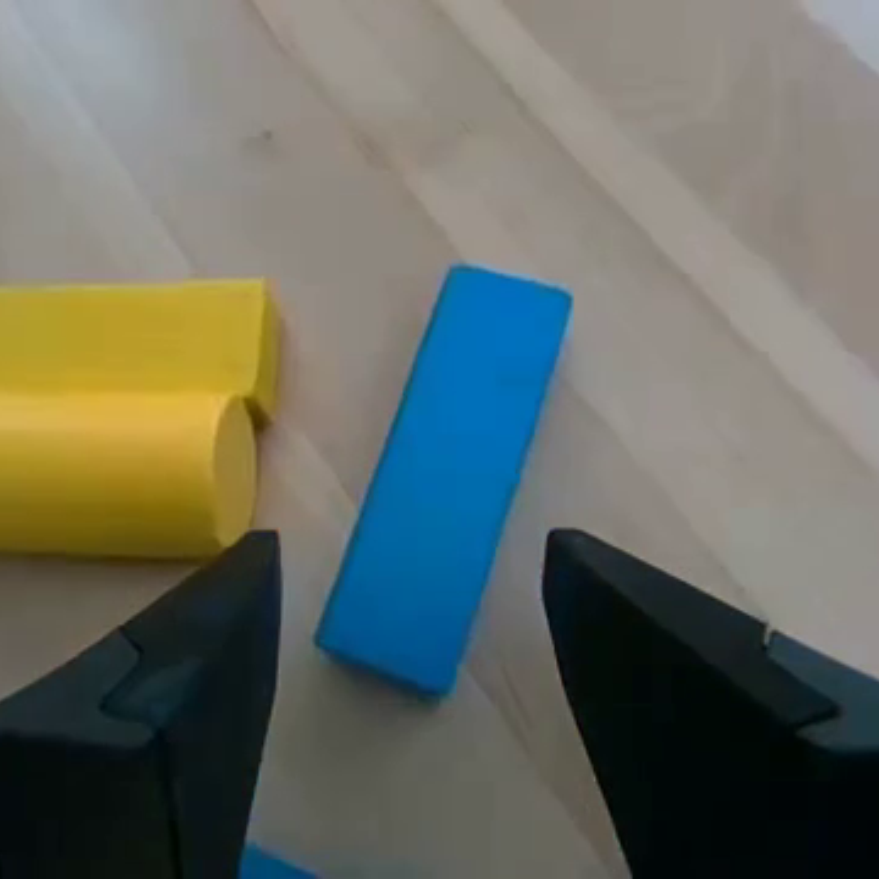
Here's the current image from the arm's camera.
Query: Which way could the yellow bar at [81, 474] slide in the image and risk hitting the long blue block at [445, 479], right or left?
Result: Right
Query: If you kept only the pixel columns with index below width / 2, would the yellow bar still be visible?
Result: Yes
